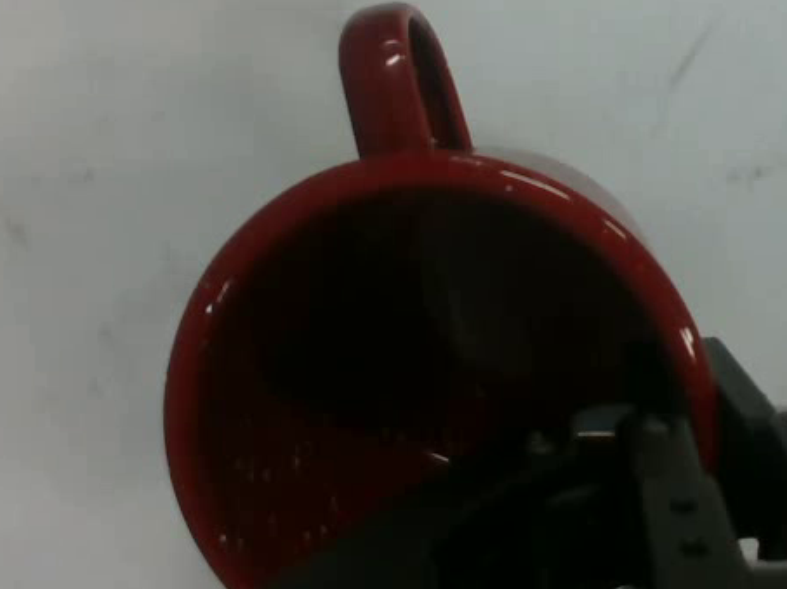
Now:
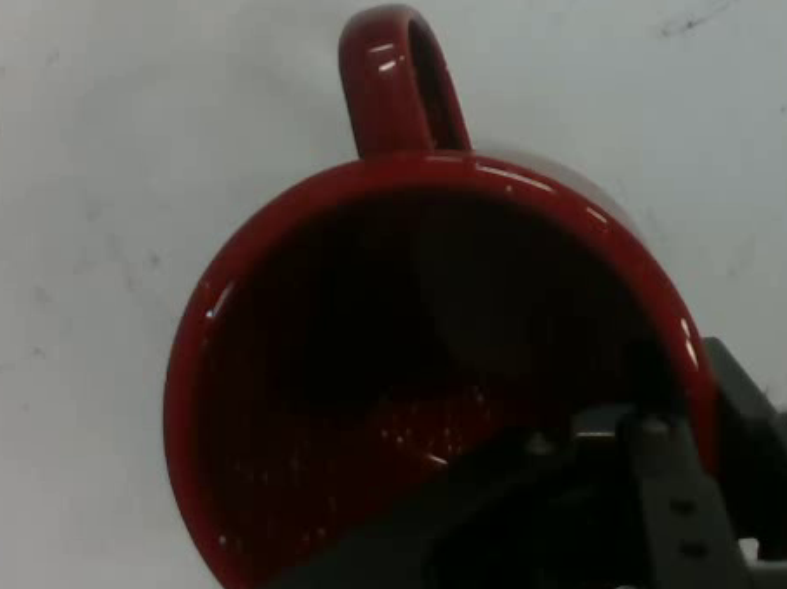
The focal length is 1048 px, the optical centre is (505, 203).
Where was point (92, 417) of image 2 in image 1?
[141, 462]
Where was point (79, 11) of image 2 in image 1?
[194, 81]
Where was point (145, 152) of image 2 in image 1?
[233, 218]
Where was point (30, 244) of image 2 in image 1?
[110, 289]
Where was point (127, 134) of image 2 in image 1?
[220, 199]
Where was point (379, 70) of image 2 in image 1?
moved
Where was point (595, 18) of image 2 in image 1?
[670, 154]
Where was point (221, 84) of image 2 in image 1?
[315, 165]
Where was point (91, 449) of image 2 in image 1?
[134, 493]
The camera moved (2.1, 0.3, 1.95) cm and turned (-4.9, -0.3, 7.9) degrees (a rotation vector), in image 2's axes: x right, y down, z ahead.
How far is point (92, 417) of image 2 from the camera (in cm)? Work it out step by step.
In image 1: (141, 462)
Lens distortion: small
Corrected for the turn = (141, 462) rotated by (4.9, 0.3, -7.9) degrees = (186, 414)
Parallax in x = 186 - 92 = 94 px
Pixels from centre = 186 - 505 = -319 px
Depth = (focal length × move right - pixels from centre × move ahead) / parallax = (1048 × 2.1 - (-319) × 1.95) / 94 = (2200.8 - (-622.05)) / 94 = 2822.85 / 94 = 30.0 cm
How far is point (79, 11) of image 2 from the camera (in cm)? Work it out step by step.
In image 1: (194, 81)
Lens distortion: small
Corrected for the turn = (194, 81) rotated by (4.9, 0.3, -7.9) degrees = (176, 34)
Parallax in x = 176 - 79 = 97 px
Pixels from centre = 176 - 505 = -329 px
Depth = (focal length × move right - pixels from centre × move ahead) / parallax = (1048 × 2.1 - (-329) × 1.95) / 97 = (2200.8 - (-641.55)) / 97 = 2842.35 / 97 = 29.3 cm
